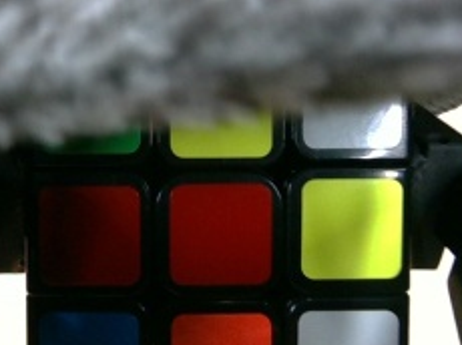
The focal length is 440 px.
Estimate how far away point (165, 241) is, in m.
0.07
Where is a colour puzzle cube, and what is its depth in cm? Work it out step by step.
Location: (217, 233)
Edge pixels: (27, 226), (406, 226)
Apparent size = 406 - 27 = 379 px
Physical size ≈ 6.0 cm
Depth = focal length × physical size / apparent size = 440 × 6.0 / 379 = 7.0 cm
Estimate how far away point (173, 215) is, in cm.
6.9
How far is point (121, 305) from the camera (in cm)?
7.0
